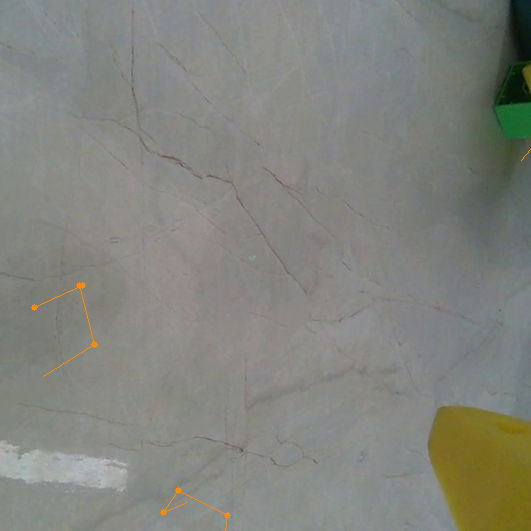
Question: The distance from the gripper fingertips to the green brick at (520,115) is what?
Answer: approx 257 millimeters

